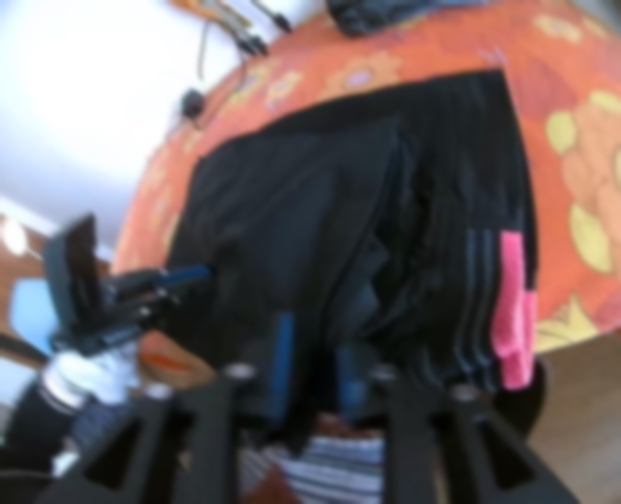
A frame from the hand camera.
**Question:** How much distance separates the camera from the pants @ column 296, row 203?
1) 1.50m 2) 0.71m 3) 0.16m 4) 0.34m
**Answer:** 3

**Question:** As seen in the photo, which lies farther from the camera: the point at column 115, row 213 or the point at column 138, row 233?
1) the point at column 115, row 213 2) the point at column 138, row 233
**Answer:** 1

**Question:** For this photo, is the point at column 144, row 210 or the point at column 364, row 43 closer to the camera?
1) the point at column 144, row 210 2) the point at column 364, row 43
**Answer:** 2

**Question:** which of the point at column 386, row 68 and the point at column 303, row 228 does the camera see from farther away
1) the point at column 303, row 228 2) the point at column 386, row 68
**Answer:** 2

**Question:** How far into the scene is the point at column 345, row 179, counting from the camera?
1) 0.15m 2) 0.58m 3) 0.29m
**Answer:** 1

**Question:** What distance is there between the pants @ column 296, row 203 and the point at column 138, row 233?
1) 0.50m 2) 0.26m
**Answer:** 1

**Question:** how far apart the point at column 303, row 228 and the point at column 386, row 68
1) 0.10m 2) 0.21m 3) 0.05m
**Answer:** 2

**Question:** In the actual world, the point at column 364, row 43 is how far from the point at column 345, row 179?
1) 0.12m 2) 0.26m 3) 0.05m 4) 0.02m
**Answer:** 2

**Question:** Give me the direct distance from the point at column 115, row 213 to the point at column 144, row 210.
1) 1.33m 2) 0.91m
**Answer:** 2

